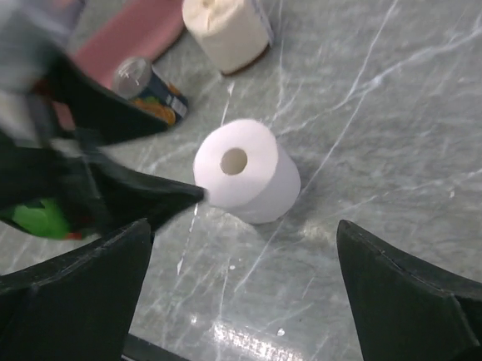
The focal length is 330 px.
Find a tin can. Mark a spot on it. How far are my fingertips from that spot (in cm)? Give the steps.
Where the fingertips would meet: at (242, 228), depth ≈ 14.9 cm
Tin can: at (136, 81), depth ≈ 48.8 cm
Forward = object depth - fingertip depth = 48.8 - 14.9 = 33.9 cm
Right of the fingertips ≈ -17.2 cm
Down from the fingertips ≈ -17.9 cm
Distance = √(forward² + right² + down²) = √(33.9² + (-17.2)² + (-17.9)²) = 42.0 cm
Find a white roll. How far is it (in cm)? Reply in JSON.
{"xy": [249, 176], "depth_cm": 37.2}
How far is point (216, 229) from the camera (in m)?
0.48
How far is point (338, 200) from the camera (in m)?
0.43
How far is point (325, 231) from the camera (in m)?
0.42
